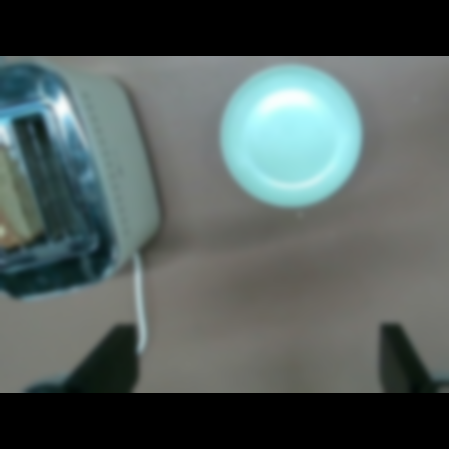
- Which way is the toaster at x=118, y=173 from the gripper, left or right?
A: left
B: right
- A: left
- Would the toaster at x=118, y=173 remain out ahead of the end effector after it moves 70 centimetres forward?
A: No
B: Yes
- A: No
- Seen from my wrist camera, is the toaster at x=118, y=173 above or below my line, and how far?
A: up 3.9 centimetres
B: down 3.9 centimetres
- A: up 3.9 centimetres
